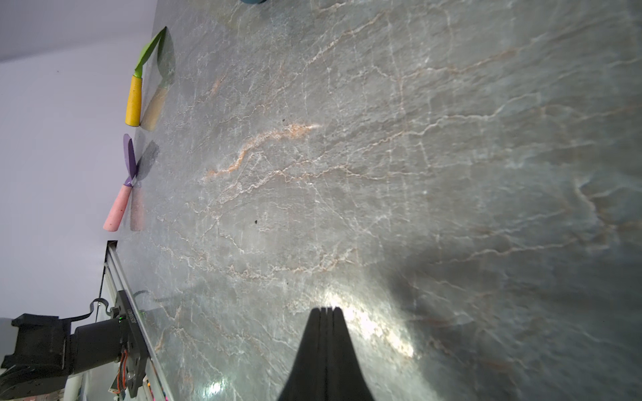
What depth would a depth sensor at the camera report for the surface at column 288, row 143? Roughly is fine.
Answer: The surface at column 288, row 143 sits 0.17 meters from the camera.
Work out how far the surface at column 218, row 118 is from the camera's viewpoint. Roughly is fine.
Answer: Measured from the camera, the surface at column 218, row 118 is 0.25 meters away.
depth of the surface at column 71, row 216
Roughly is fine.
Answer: The scene depth at the surface at column 71, row 216 is 0.52 meters.
